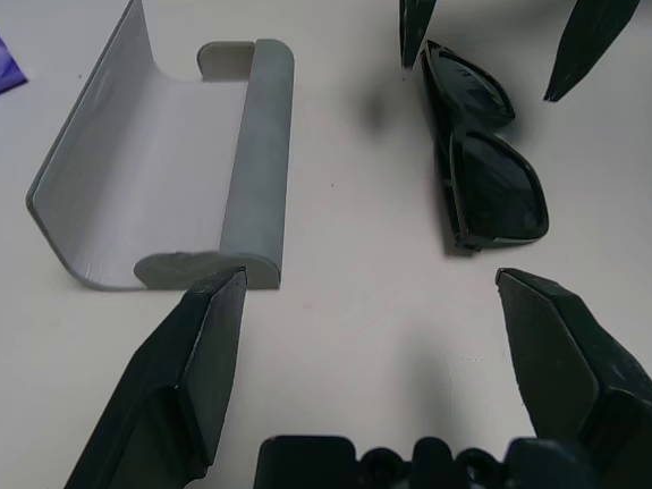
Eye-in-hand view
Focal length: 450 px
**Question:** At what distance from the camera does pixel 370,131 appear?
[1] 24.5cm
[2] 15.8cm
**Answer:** 1

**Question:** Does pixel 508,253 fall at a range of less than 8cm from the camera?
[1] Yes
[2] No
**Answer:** 2

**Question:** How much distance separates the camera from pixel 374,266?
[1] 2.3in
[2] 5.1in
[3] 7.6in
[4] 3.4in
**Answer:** 3

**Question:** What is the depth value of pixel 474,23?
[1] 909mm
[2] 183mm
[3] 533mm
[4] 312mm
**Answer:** 4

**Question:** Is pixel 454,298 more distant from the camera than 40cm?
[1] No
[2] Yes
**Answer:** 1

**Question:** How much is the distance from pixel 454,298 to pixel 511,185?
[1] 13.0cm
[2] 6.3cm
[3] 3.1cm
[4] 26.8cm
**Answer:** 2

